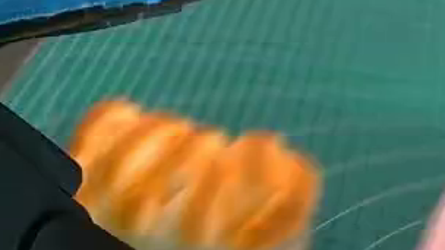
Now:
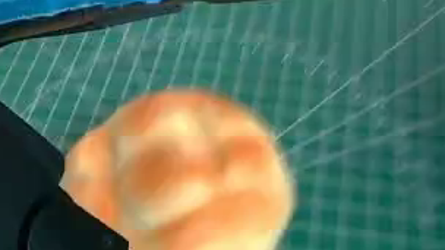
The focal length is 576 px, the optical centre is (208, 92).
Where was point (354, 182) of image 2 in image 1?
out of view
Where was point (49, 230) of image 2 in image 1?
on the gripper
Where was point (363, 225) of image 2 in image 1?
out of view
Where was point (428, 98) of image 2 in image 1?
out of view
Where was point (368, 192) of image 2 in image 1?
out of view
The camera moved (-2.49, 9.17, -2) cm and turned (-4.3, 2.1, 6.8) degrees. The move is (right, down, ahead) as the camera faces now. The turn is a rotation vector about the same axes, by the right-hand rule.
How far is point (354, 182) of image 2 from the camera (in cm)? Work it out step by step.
Same point in image 1: out of view, so can't triangulate
Depth ≈ 21.4 cm
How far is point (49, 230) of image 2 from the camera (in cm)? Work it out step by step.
Same point in image 1: it moves with the camera, so can't triangulate
Depth ≈ 9.0 cm
